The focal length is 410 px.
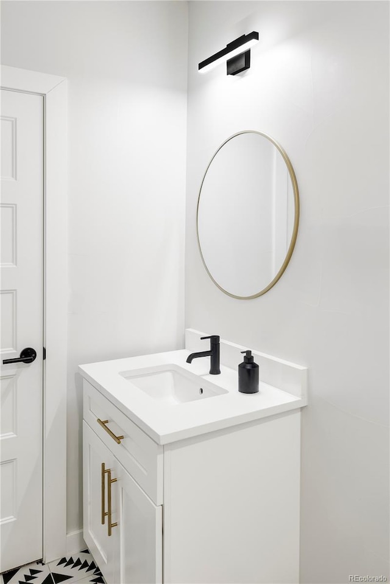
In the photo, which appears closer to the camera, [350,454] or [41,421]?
[350,454]

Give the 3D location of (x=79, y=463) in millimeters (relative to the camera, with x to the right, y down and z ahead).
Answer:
(-528, 784, 1883)

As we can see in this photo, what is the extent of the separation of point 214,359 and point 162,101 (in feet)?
4.12

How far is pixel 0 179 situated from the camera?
1.65 meters

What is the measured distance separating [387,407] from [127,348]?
1.19m

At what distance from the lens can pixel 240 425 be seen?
1291mm

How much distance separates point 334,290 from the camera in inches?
51.1

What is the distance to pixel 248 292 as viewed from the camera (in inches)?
64.6

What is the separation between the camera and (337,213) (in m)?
1.28

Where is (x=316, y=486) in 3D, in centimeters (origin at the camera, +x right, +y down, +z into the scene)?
(41, 65, 138)

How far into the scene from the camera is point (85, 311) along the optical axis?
6.09 ft

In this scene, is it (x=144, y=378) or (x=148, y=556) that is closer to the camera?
(x=148, y=556)

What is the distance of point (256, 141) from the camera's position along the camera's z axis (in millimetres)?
1575

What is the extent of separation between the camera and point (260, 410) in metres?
1.30

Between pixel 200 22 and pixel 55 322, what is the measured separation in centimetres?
154

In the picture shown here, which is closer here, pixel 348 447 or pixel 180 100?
pixel 348 447

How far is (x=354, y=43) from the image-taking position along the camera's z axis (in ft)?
3.94

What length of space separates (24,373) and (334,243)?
134 cm

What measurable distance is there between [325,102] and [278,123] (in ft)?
0.72

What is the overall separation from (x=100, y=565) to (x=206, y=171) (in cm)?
171

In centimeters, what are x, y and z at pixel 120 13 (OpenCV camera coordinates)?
(-33, -125, 185)
